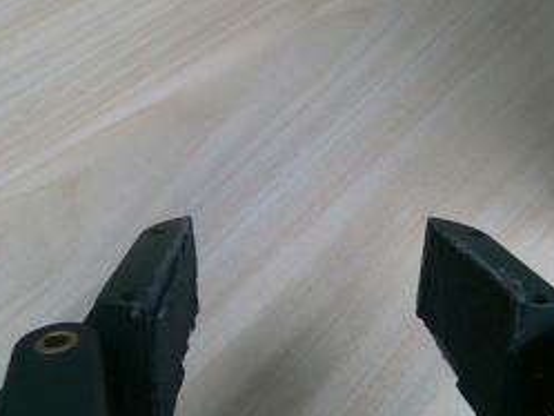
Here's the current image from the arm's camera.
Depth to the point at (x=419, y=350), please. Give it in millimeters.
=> The camera is 139 millimeters from the point at (x=419, y=350).
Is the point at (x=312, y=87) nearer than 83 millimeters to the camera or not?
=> no
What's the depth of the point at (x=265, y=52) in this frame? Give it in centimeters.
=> 18.7 centimeters, roughly.
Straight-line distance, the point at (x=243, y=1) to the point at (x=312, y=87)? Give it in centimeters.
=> They're about 5.1 centimeters apart.
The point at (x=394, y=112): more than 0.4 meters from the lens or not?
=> no
